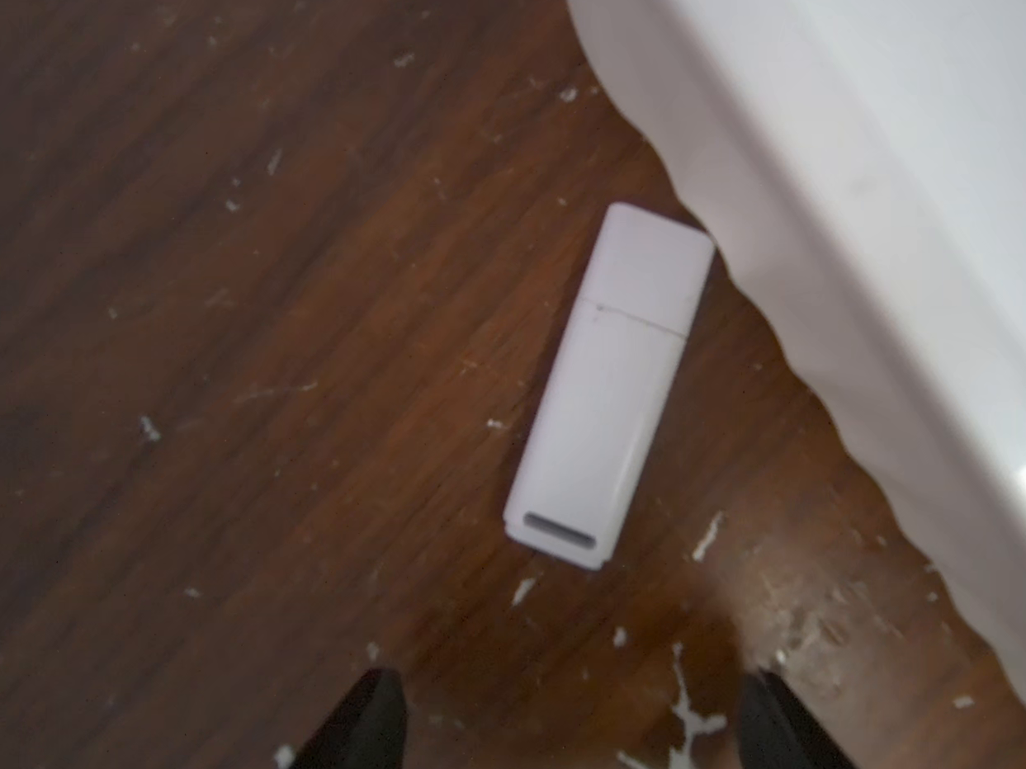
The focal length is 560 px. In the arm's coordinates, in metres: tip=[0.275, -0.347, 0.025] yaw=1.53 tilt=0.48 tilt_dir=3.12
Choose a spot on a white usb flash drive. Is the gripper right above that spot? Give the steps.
White usb flash drive: at (620, 351)
Spot straight below the gripper: (574, 655)
Error right in the image ~ 0.008 m
Error up in the image ~ 0.050 m
Image right, in the arm's axes = (cos(yaw), sin(yaw)) = (cos(1.53), sin(1.53)) = (0.041, 0.999)
Image up, in the arm's axes = (-sin(yaw), cos(yaw)) = (-0.999, 0.041)
Move = error right * image right + error up * image up = 0.008 * (0.041, 0.999) + 0.050 * (-0.999, 0.041) = (-0.050, 0.010) m
Goal = tip + move = (0.275, -0.347) + (-0.050, 0.010) = (0.225, -0.337) m
Length of the move = sqrt((-0.050)**2 + 0.010**2) = 0.051 m
Lined up (within 0.02 m)? 0.051 >= 0.02, so no
